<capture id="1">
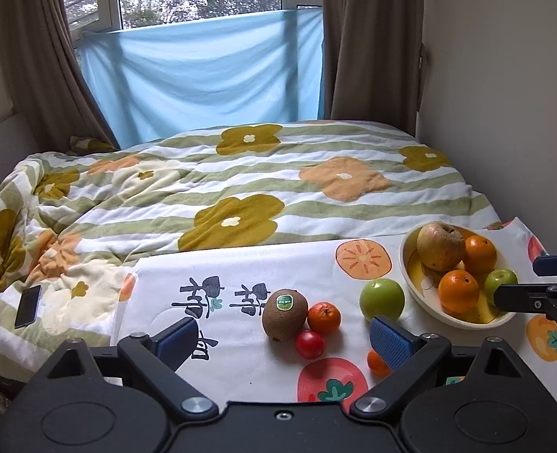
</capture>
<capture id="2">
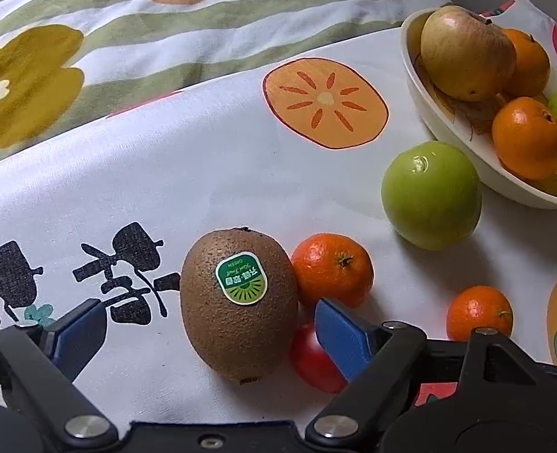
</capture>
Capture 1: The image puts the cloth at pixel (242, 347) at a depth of 312mm.
